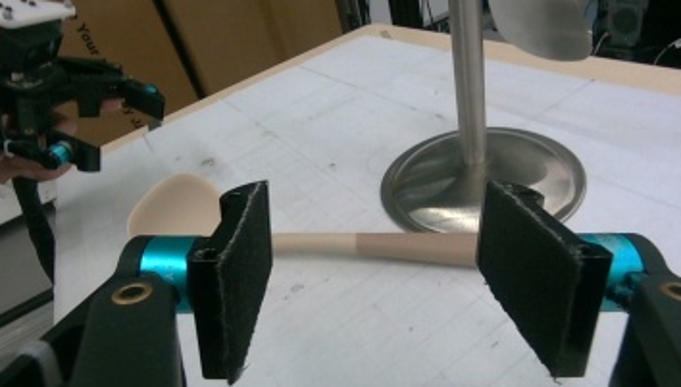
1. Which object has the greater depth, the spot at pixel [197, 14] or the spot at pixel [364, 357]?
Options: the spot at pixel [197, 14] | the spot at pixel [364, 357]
the spot at pixel [197, 14]
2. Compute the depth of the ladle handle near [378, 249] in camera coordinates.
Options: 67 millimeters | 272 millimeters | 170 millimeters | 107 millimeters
272 millimeters
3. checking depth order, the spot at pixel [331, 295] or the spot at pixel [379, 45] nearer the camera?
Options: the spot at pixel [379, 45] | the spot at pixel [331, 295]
the spot at pixel [331, 295]
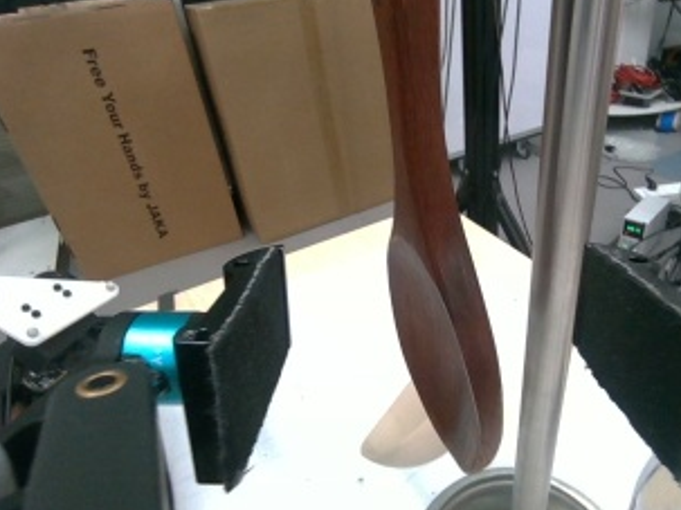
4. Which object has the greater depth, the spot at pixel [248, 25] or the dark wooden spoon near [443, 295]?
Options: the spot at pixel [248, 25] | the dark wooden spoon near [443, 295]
the spot at pixel [248, 25]
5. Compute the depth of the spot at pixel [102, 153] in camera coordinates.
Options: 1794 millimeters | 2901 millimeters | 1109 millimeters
1794 millimeters
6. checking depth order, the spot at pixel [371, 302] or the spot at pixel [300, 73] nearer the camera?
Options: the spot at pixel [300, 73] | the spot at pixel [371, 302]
the spot at pixel [371, 302]
